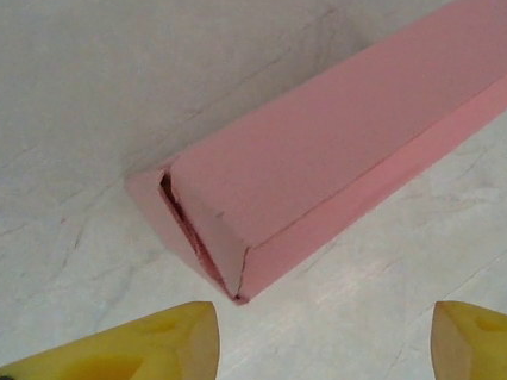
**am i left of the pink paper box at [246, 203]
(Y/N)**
N

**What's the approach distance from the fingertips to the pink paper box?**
about 2.8 cm

